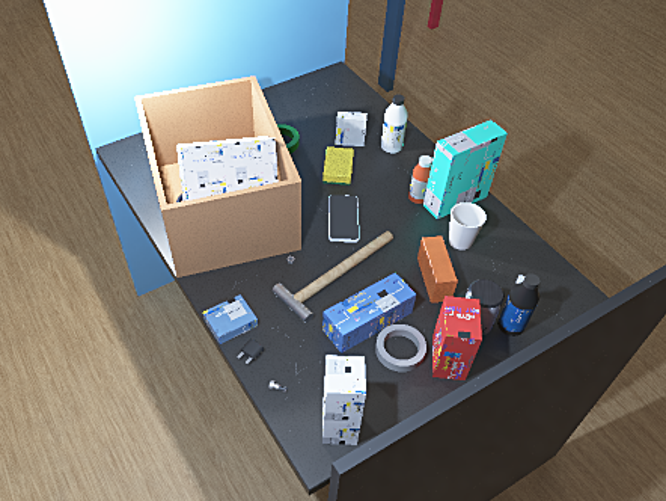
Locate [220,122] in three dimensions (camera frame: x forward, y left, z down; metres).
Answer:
(1.667, 0.292, -0.330)

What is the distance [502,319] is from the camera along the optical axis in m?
1.39

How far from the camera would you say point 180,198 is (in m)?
1.59

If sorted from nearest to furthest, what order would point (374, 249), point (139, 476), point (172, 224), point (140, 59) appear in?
point (172, 224)
point (374, 249)
point (140, 59)
point (139, 476)

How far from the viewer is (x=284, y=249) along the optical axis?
1.51 metres

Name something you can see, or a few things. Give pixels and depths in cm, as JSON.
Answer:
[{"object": "box", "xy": [455, 337], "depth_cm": 120.9}, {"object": "phone", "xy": [344, 219], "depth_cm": 159.6}, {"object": "bottle", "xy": [395, 126], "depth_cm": 171.2}]

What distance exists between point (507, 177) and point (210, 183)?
65.67 inches

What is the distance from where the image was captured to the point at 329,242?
155.6 centimetres

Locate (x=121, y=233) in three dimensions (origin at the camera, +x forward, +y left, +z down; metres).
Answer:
(2.003, 0.671, -0.056)

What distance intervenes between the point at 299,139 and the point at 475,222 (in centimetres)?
55.7

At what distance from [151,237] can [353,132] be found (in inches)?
24.13

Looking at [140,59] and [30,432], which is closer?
[140,59]

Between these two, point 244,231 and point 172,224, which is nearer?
point 172,224

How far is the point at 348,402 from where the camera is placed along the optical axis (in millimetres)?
1086

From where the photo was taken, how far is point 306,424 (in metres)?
1.24

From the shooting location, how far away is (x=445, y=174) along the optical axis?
1518mm

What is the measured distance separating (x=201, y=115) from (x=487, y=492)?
1243 mm

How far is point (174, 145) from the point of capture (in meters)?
1.67
